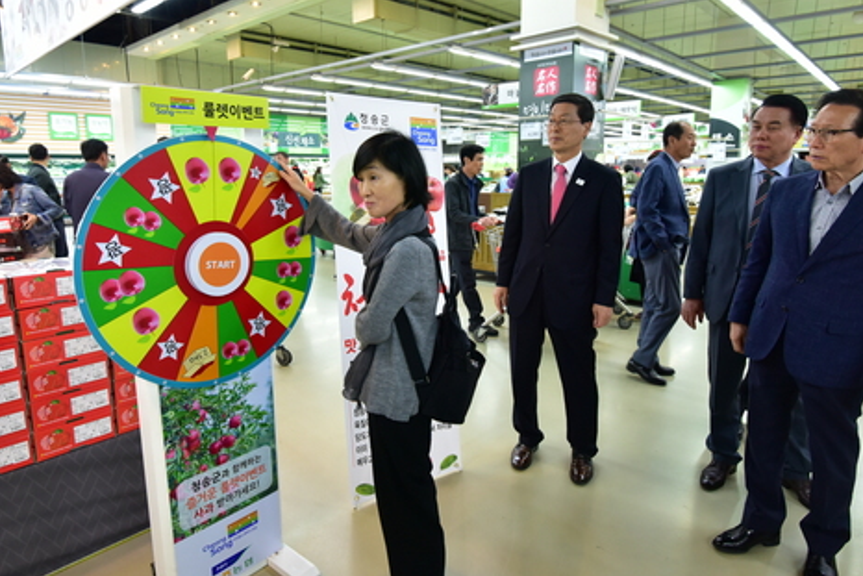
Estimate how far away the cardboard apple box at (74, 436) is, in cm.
215.2
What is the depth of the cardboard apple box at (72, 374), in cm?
212.7
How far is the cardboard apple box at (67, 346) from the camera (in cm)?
210.5
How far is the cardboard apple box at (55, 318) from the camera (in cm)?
207.0
